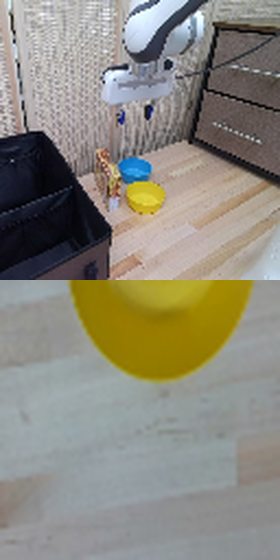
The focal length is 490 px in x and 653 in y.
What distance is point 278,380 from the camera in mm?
392

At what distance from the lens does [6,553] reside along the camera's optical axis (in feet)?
1.457

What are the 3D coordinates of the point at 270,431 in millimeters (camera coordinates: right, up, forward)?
(108, -7, 407)

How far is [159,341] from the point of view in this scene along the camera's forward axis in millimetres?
350

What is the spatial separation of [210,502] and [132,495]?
0.069m

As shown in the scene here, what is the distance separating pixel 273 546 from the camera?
446mm

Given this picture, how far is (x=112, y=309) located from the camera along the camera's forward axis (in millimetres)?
349

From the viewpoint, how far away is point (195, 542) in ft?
1.454

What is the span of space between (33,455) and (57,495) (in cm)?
3.5

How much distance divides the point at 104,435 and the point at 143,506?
0.205 ft

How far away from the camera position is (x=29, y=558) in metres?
0.446

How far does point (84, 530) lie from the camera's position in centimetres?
43.7

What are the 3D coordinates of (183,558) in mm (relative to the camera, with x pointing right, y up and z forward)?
(39, -94, 450)

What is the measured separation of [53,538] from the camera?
438mm

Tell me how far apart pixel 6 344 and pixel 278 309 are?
211 mm

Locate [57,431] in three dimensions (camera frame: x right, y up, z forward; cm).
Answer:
(-6.9, -0.7, 40.3)

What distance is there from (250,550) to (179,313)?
0.611 ft

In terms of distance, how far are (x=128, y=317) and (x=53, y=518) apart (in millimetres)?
160
